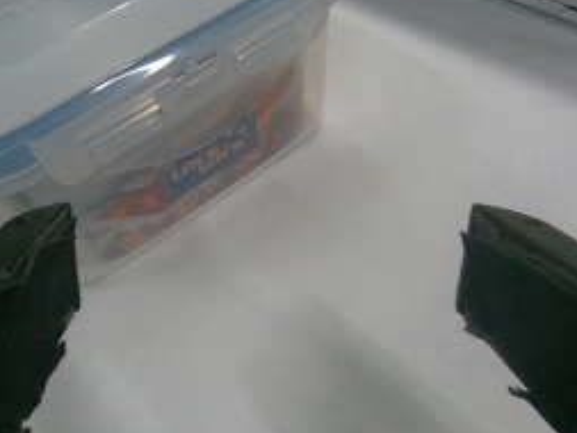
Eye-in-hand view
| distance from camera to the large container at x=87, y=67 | 11.1 centimeters |
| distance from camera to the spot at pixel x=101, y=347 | 14.5 centimeters |
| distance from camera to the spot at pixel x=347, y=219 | 16.8 centimeters |
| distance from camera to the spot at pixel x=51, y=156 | 10.0 centimeters |
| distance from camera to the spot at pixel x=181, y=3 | 12.5 centimeters |
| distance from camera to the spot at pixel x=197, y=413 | 13.4 centimeters |
